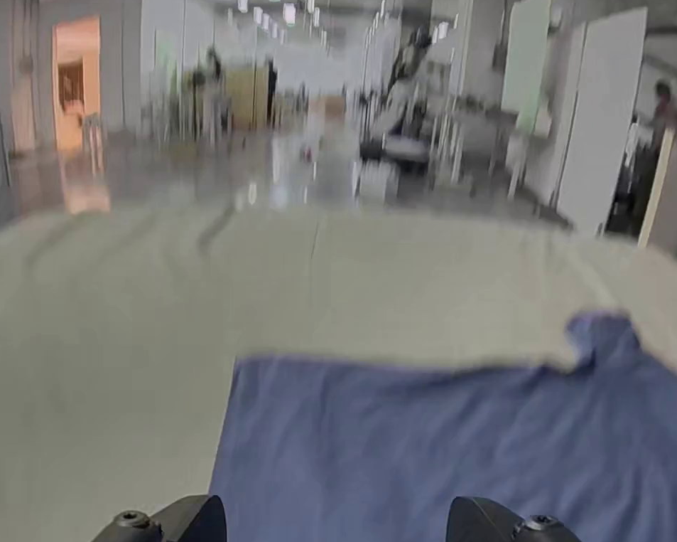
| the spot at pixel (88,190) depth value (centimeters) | 348.9 |
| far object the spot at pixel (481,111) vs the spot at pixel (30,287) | spot at pixel (481,111) |
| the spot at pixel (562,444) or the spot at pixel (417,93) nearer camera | spot at pixel (562,444) |
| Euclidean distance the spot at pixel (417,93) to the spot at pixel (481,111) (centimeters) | 66.1 |
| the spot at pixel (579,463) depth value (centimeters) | 32.8 |
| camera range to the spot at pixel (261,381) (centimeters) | 41.0 |
